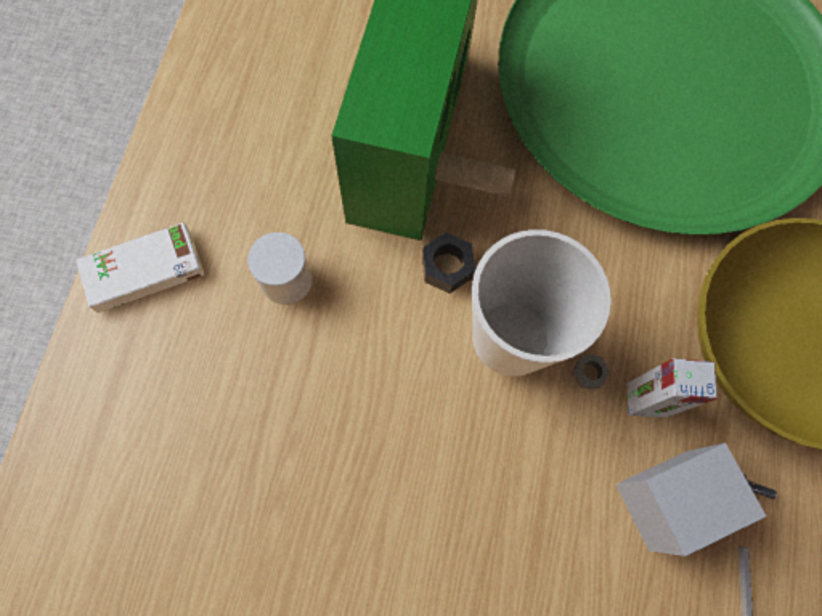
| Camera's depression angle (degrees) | 73 |
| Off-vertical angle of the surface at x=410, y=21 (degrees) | 90 |
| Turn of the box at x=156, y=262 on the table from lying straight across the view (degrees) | 22 |
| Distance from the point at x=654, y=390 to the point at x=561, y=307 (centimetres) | 7.1 |
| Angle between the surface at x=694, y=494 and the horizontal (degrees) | 0 |
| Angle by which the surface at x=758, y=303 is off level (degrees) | 1 |
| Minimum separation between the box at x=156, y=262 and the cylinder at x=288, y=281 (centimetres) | 3.7 |
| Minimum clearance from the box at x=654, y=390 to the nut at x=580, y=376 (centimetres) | 1.5 |
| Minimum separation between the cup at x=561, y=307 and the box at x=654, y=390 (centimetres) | 4.4 |
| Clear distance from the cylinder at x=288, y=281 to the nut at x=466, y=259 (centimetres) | 7.4 |
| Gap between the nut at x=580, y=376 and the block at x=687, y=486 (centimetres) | 5.6 |
